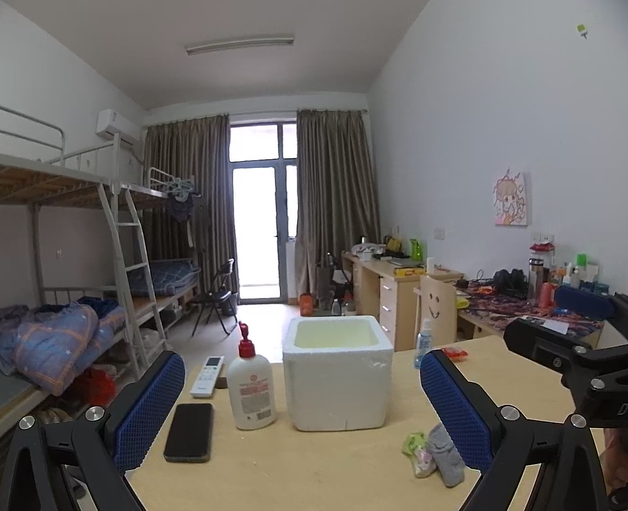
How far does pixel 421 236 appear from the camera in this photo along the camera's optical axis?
2.63 meters

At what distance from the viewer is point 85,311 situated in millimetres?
1200

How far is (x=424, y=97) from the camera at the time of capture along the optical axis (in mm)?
2213

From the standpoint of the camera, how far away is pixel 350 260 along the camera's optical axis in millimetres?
3425

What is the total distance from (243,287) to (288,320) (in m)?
1.07

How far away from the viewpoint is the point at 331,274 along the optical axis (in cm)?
347.4

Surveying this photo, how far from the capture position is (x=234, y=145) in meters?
3.84

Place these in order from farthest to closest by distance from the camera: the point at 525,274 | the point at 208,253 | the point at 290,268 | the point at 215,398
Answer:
the point at 290,268 > the point at 208,253 > the point at 525,274 > the point at 215,398

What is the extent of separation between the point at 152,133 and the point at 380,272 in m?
3.75

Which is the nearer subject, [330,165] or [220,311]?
[220,311]

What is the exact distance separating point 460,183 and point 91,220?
11.735ft

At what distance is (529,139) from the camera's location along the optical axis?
112.7 cm

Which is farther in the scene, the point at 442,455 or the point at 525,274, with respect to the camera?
the point at 525,274

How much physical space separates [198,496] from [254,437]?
160 mm

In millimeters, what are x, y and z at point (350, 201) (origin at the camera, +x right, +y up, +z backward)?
(507, 742, -3883)

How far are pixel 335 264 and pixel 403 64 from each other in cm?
252.5

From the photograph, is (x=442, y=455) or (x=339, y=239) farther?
(x=339, y=239)

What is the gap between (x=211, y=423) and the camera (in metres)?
0.43

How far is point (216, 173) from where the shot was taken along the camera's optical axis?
3.67 meters

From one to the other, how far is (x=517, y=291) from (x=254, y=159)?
3.65 m

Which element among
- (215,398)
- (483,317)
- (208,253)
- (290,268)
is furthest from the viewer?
(290,268)

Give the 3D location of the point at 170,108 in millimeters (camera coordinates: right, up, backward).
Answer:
(-2143, 2275, -3540)

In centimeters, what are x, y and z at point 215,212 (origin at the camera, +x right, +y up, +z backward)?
(-133.4, 58.9, -369.5)
